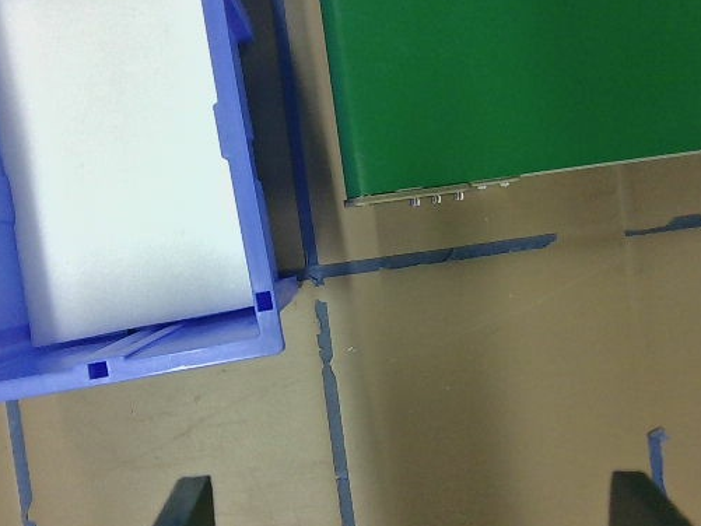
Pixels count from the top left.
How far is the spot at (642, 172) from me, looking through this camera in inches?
19 inches.

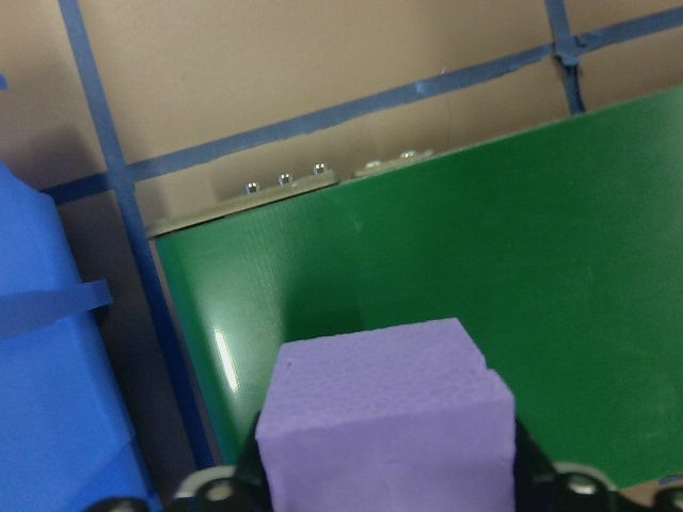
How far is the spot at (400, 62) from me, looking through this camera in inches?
10 inches.

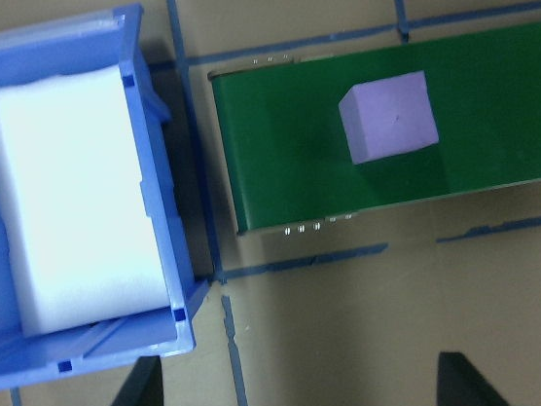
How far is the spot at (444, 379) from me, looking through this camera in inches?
5 inches.

